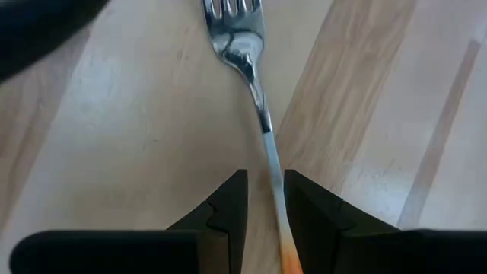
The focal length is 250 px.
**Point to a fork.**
(251, 84)

